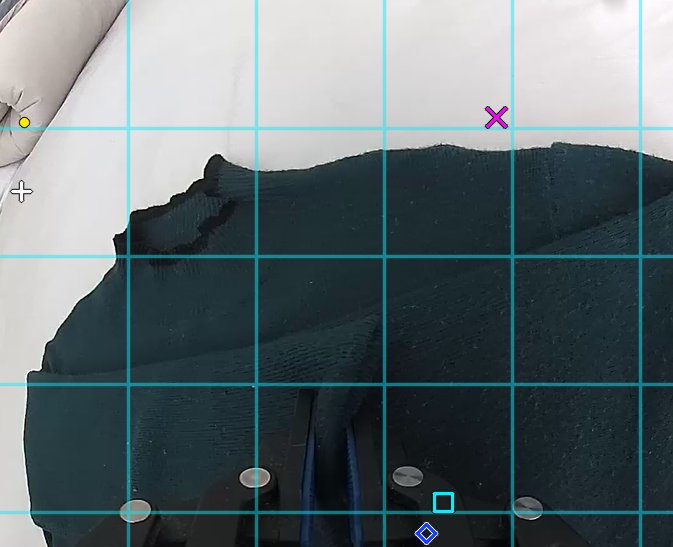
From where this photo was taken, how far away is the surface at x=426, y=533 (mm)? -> 59 mm
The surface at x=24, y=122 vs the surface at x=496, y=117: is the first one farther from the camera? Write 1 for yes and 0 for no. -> 1
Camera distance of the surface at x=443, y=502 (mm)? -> 68 mm
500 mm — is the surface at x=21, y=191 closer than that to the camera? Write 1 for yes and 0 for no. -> 0
